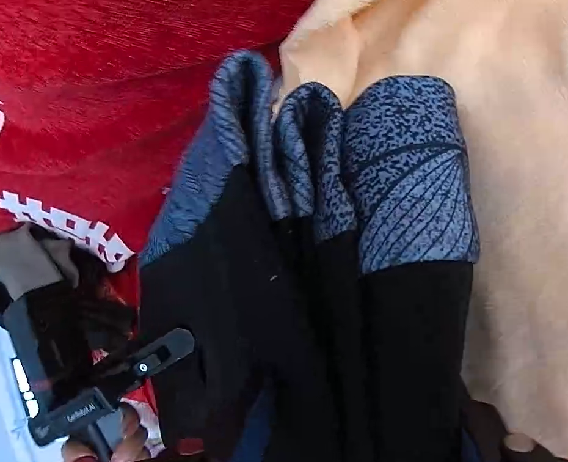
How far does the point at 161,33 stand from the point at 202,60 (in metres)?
0.036

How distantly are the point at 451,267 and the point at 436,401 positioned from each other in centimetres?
3.5

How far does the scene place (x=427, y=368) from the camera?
0.280 feet

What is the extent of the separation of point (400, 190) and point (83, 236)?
0.742 metres

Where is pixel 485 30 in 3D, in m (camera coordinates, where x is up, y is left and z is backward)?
(0.066, -0.059, -0.094)

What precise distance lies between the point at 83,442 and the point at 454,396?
0.253 m

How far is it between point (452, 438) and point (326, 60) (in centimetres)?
15.9

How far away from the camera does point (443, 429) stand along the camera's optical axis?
0.080m

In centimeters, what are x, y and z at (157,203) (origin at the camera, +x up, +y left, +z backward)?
(4.3, 19.0, -54.1)

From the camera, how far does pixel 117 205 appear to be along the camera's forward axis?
21.49 inches

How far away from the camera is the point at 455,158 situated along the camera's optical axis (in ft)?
0.309

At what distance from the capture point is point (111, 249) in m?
0.693

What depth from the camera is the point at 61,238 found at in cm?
77.7

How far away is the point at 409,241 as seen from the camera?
0.307 feet

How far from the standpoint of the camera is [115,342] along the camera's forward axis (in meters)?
0.871

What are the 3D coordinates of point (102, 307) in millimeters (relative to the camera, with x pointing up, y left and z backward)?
(-177, 475, -873)

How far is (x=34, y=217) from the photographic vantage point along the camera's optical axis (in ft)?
2.233

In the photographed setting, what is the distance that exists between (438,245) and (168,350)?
174 millimetres
